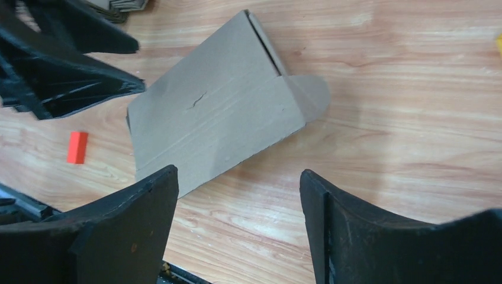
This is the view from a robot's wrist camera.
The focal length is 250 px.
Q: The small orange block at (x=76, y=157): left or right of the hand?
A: Left.
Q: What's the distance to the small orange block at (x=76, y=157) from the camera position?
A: 0.392 metres.
